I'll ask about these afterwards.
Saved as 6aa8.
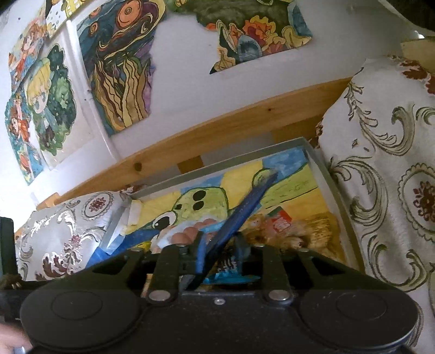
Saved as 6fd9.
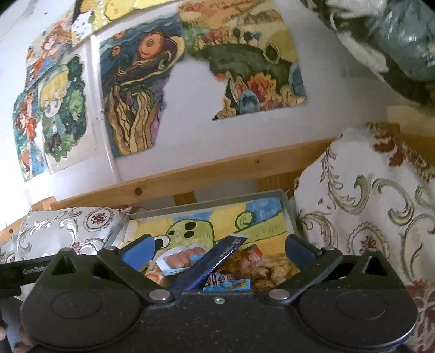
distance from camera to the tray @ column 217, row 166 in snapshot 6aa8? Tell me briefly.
About 338 mm from the camera.
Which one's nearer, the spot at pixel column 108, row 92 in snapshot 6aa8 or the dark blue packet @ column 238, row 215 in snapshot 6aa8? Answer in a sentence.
Pretty sure it's the dark blue packet @ column 238, row 215 in snapshot 6aa8.
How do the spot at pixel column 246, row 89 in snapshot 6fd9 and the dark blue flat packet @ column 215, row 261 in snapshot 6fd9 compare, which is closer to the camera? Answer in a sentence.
The dark blue flat packet @ column 215, row 261 in snapshot 6fd9 is closest.
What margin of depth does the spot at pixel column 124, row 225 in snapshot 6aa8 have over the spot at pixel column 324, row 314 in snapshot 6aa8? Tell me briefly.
306 mm.
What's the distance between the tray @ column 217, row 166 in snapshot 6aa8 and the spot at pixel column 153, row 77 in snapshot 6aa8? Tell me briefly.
roughly 252 mm
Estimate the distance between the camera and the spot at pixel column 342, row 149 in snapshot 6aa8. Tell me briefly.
About 209 mm from the camera.
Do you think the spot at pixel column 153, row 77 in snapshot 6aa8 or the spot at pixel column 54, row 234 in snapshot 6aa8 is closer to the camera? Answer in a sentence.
That would be the spot at pixel column 54, row 234 in snapshot 6aa8.
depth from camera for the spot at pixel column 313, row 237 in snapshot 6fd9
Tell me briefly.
Around 256 mm.
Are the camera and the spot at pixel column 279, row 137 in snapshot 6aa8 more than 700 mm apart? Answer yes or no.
No
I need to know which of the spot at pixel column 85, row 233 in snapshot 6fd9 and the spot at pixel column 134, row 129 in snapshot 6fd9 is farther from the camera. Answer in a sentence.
The spot at pixel column 134, row 129 in snapshot 6fd9 is farther.
